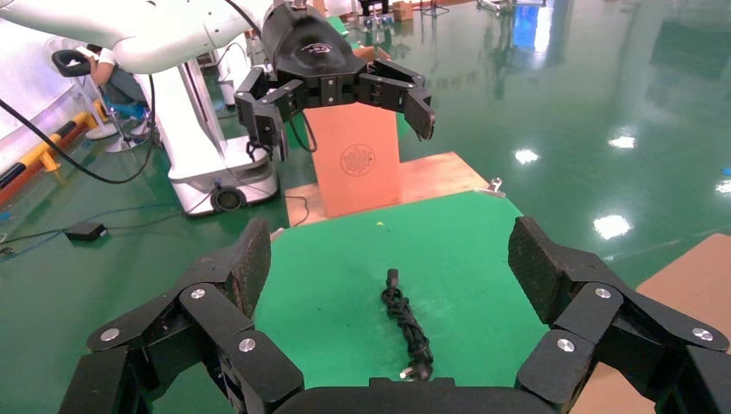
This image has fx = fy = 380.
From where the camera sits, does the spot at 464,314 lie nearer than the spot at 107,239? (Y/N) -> Y.
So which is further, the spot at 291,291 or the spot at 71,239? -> The spot at 71,239.
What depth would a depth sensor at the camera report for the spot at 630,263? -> 1.23 metres.
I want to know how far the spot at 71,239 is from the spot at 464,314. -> 2.14 metres.
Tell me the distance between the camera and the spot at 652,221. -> 1.39 metres.
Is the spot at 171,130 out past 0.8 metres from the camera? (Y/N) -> Y.
